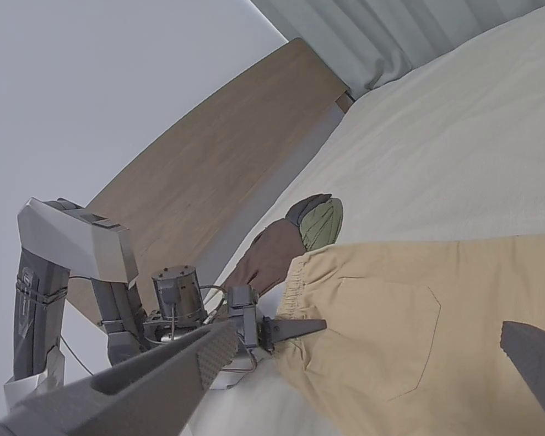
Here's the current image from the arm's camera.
depth reading for the point at (332, 93): 53.5 in
the point at (415, 306) depth value: 10.6 in
the point at (284, 93) → the point at (332, 93) length: 10.9 in
